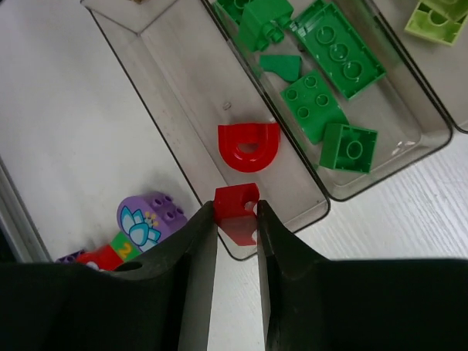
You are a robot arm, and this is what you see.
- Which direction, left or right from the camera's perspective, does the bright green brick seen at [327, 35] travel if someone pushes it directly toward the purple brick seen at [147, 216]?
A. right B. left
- B
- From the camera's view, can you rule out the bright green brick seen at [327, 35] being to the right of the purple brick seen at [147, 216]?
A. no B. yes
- A
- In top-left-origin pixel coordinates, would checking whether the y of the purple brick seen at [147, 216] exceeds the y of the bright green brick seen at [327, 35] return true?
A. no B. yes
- B
